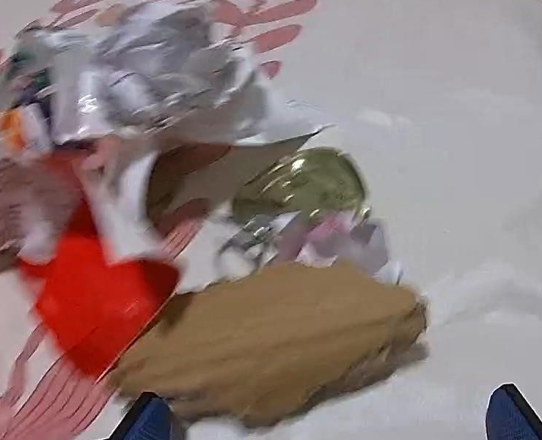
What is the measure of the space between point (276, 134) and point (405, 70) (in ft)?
0.376

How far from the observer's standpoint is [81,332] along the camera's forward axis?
0.438ft

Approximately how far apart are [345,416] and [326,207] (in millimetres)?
85

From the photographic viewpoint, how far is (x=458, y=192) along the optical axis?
190 millimetres

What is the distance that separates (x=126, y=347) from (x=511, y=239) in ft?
0.500

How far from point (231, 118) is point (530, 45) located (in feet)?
0.949

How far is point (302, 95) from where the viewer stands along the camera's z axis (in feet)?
0.836

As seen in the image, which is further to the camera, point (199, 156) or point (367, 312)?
point (199, 156)

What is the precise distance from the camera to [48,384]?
138mm

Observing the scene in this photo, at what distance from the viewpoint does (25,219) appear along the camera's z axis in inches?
7.10

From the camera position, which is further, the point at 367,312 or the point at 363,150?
the point at 363,150

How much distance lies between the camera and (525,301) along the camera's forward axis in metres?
0.147

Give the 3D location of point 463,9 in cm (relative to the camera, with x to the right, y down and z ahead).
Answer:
(16.7, -20.0, 35.7)

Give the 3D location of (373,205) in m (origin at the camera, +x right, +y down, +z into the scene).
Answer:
(0.043, -0.007, 0.186)

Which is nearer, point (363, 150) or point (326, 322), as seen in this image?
point (326, 322)

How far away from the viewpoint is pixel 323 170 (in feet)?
0.638

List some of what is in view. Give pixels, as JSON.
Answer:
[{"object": "clear greenish container", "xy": [318, 181]}]

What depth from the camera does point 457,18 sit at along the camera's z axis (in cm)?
34.0
